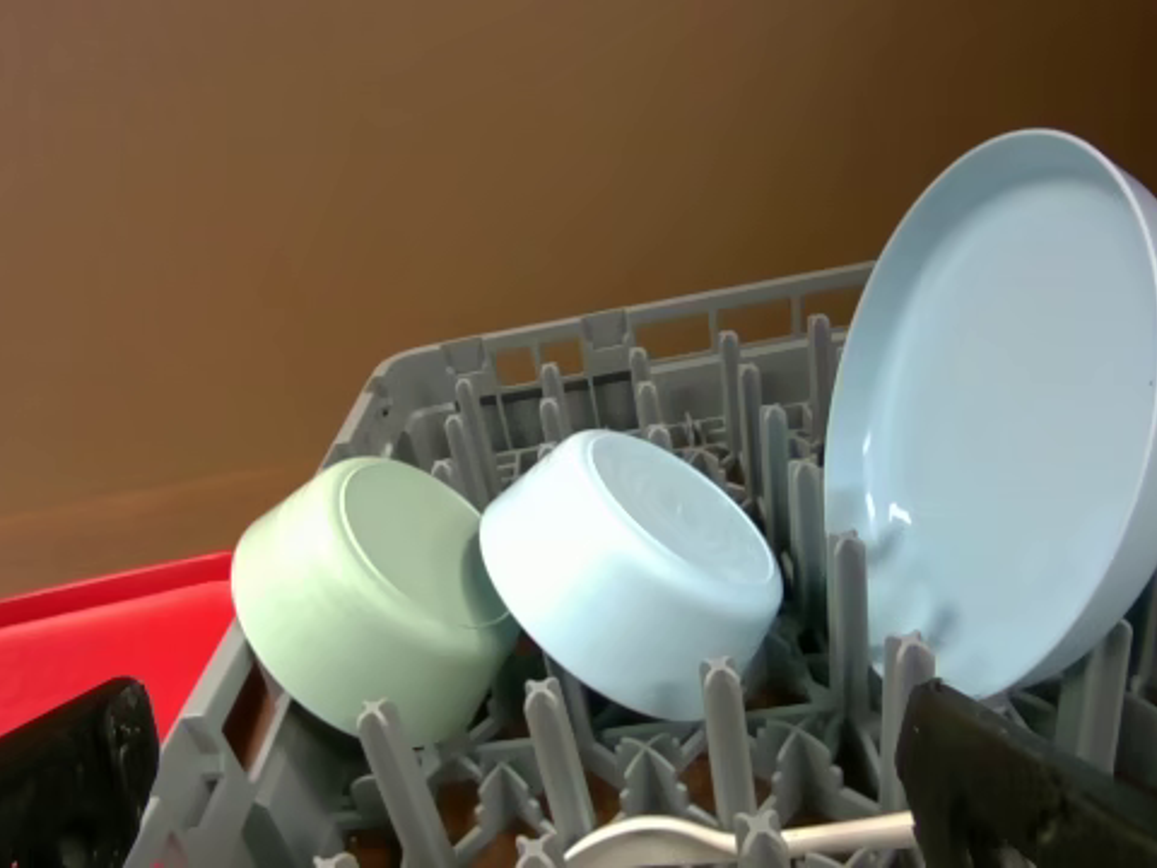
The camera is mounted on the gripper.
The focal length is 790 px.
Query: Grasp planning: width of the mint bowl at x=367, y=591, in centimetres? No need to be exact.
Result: About 11 centimetres
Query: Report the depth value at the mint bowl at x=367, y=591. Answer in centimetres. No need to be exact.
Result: About 26 centimetres
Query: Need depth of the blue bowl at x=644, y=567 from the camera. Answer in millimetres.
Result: About 255 millimetres
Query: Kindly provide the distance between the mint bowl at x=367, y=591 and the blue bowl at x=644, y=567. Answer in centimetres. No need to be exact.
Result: About 9 centimetres
